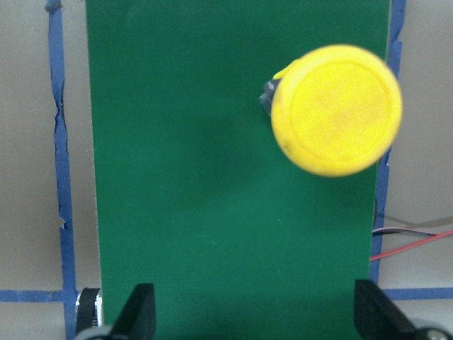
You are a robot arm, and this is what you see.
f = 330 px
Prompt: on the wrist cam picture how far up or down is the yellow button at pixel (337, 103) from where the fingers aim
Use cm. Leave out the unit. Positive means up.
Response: 8.9

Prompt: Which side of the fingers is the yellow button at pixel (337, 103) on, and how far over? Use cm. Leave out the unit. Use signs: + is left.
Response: -3.4

